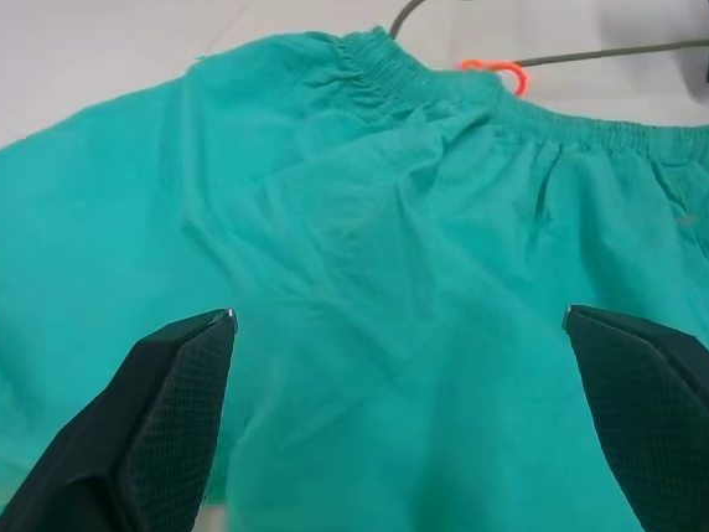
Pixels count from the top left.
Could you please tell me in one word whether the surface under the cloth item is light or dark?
Light
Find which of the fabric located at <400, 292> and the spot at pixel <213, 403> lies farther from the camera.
fabric located at <400, 292>
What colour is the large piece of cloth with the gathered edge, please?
Teal green
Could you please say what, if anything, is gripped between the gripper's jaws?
Nothing, the jaws are open
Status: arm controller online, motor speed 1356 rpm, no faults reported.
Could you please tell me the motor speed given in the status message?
The motor speed is 1356 rpm.
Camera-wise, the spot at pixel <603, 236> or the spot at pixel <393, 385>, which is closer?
spot at pixel <393, 385>
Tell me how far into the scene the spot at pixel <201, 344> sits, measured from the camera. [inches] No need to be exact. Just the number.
3
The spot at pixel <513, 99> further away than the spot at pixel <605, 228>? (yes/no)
Yes.
